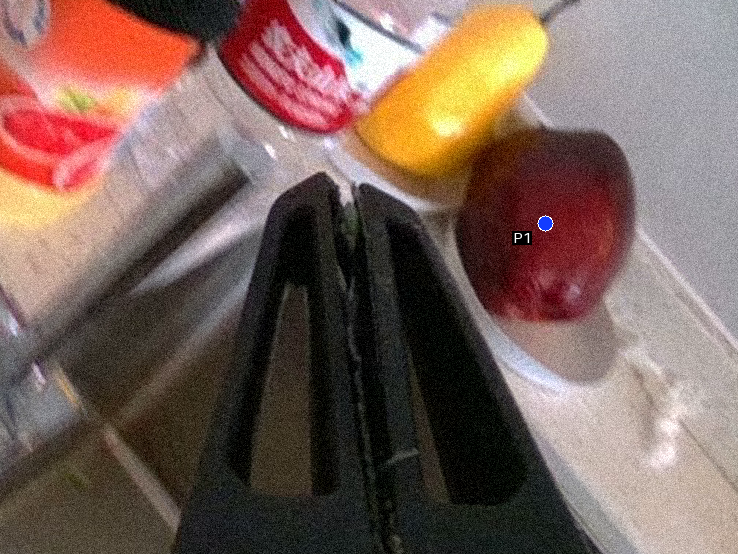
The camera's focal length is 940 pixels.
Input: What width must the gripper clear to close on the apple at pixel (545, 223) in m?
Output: 0.074 meters
